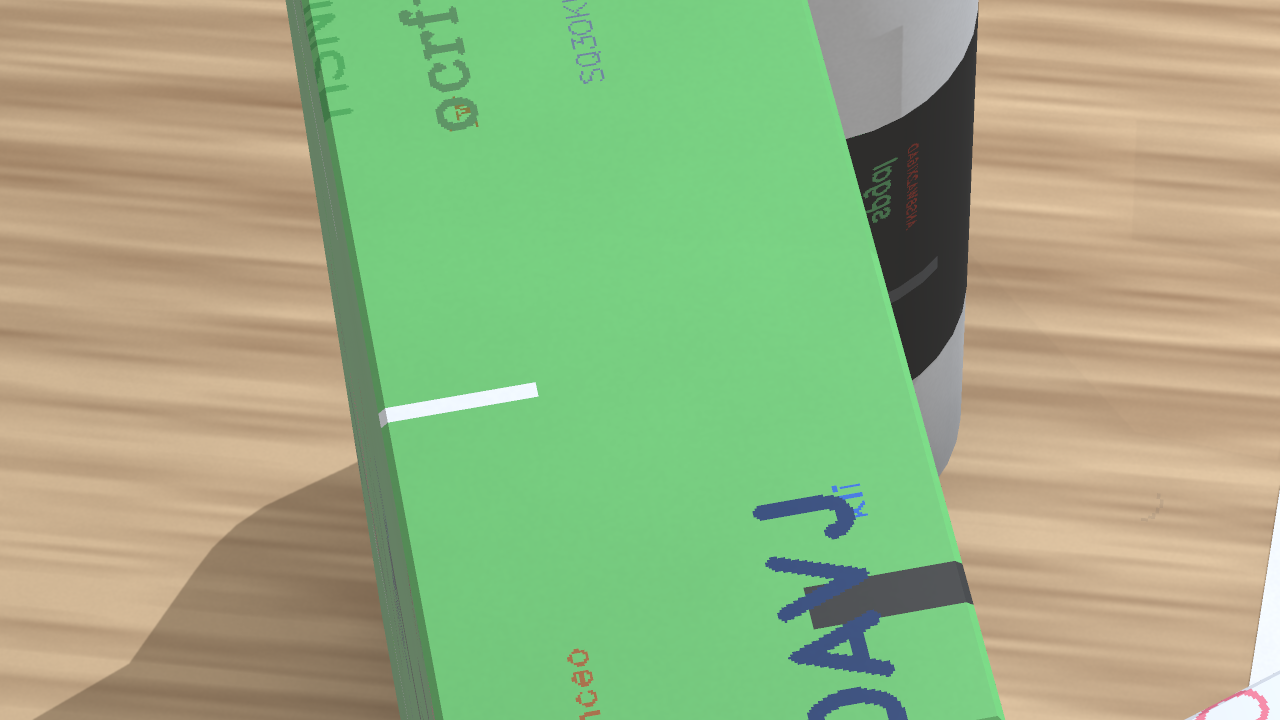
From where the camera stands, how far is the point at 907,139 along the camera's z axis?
27.34 inches

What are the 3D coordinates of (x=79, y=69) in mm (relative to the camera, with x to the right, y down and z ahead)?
(-109, -57, 850)

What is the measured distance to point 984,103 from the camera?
32.96 inches

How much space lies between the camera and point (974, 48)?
0.70 metres

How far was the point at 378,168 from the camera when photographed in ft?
1.58

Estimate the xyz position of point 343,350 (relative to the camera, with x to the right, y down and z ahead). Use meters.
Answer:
(-0.045, -0.001, 0.667)

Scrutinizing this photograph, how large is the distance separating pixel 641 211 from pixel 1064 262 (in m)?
0.35

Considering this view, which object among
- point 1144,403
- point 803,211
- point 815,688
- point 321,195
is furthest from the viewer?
point 1144,403

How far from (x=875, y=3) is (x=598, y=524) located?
22.8 centimetres

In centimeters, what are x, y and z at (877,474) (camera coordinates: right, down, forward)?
(2.5, 1.2, 45.6)

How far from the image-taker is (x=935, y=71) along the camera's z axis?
0.69 metres

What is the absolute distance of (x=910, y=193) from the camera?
0.71m

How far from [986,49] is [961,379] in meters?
0.09

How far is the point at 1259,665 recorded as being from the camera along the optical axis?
2.498 ft

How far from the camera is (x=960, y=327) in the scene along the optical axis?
762 mm

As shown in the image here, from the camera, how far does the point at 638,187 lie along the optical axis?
1.571 ft

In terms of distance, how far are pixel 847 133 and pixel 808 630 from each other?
0.818 ft

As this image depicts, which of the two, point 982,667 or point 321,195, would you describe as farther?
point 321,195

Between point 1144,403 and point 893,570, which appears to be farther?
point 1144,403

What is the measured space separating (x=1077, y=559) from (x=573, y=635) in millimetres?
341

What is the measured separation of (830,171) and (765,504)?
4.4cm

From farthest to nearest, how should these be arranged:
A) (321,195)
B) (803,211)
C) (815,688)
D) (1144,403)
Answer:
1. (1144,403)
2. (321,195)
3. (803,211)
4. (815,688)
